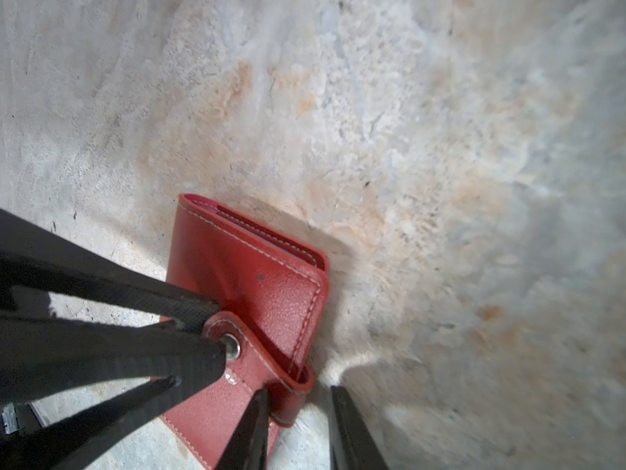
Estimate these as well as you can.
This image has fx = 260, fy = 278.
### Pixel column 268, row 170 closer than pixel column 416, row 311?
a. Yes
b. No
b. No

